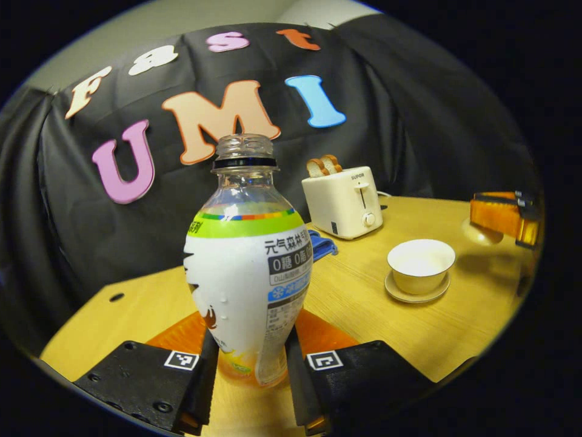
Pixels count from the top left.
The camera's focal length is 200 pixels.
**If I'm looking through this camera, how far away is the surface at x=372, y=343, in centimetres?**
7 cm

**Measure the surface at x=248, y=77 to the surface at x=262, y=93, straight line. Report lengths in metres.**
0.10 m

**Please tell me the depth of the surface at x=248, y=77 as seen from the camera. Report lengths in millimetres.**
538 mm

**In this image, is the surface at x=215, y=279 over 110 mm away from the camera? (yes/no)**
no

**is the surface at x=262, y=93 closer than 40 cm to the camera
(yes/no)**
no

